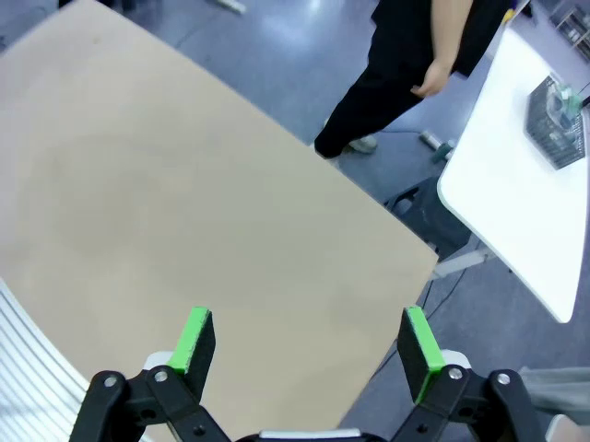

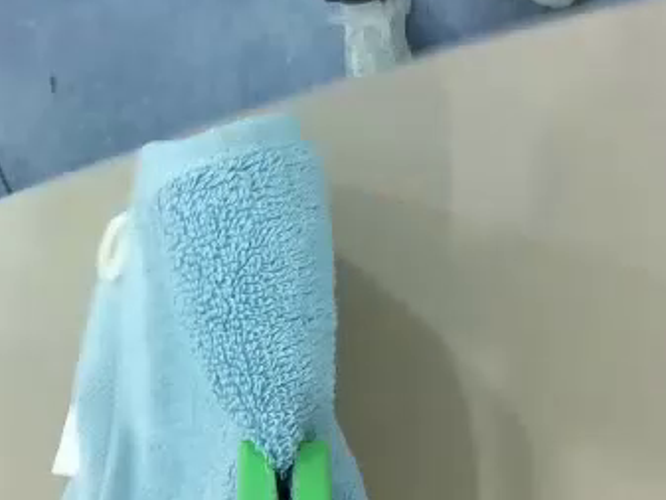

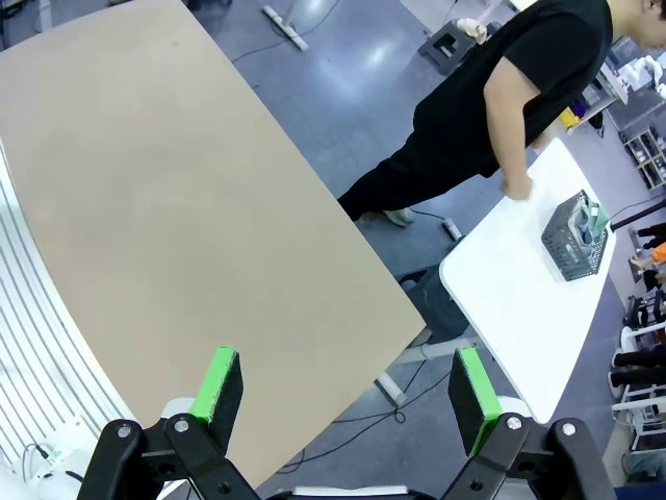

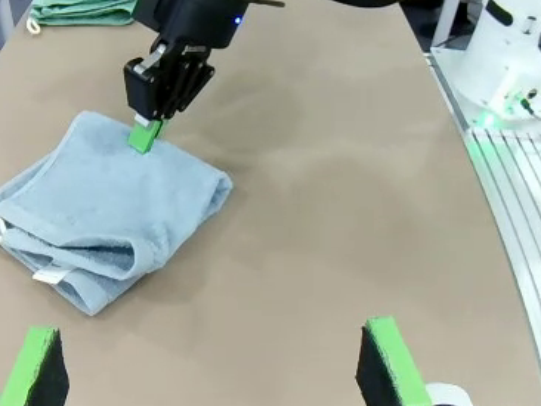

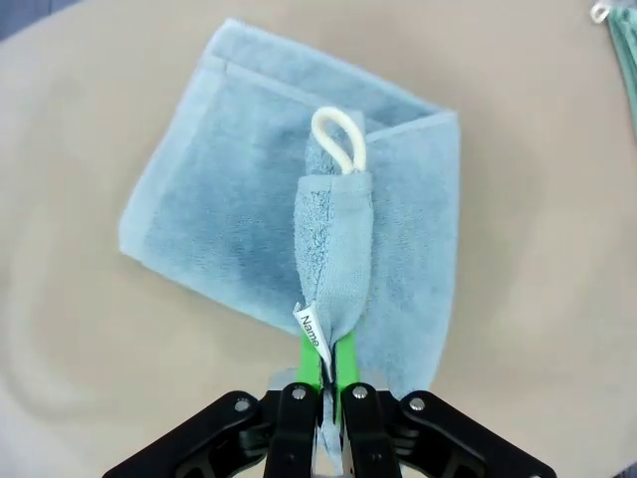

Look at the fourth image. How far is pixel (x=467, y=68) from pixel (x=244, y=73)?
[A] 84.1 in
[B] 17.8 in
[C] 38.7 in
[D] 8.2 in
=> B
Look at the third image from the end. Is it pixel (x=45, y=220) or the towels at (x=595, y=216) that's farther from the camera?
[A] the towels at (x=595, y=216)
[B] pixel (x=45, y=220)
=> A
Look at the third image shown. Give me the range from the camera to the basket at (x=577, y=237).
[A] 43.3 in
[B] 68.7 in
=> A
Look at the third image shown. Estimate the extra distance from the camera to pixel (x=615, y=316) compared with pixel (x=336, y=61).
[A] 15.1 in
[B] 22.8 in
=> B
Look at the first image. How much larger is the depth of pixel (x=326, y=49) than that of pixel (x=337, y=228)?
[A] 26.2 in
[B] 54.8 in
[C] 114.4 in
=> B
